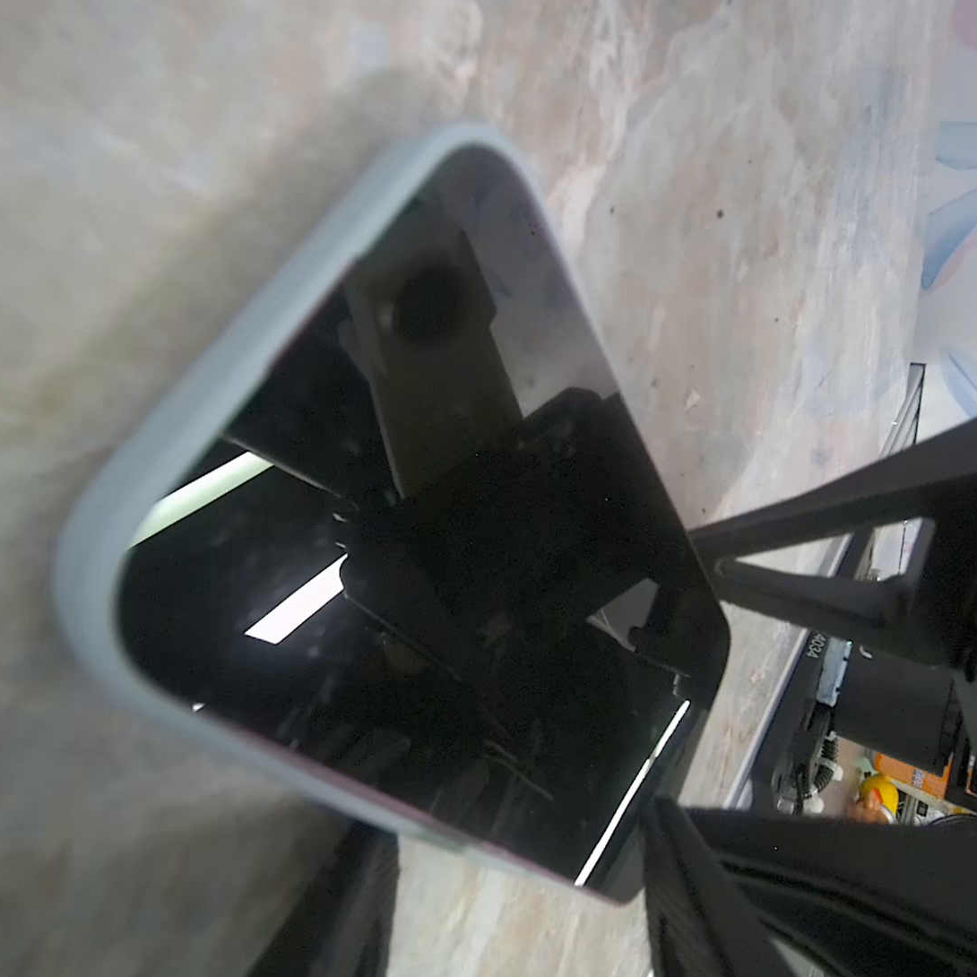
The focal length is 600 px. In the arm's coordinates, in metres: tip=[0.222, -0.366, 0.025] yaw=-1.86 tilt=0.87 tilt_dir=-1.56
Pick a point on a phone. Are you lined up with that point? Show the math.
Phone: pixel (381, 578)
Going straight down, the gripper lands at: (481, 811)
Offset right in the picture: about -0.016 m
Offset up in the picture: about 0.042 m
Picture right, in the arm's axes = (cos(yaw), sin(yaw)) = (cos(-1.86), sin(-1.86)) = (-0.285, -0.958)
Picture up, in the arm's axes = (-sin(yaw), cos(yaw)) = (0.958, -0.285)
Move = offset right * picture right + offset up * picture up = -0.016 * (-0.285, -0.958) + 0.042 * (0.958, -0.285) = (0.045, 0.003) m
New position = tip + move = (0.222, -0.366) + (0.045, 0.003) = (0.267, -0.363) m
Length of the move = sqrt(0.045^2 + 0.003^2) = 0.045 m
Lined up (within 0.02 m)? 0.045 >= 0.02, so no
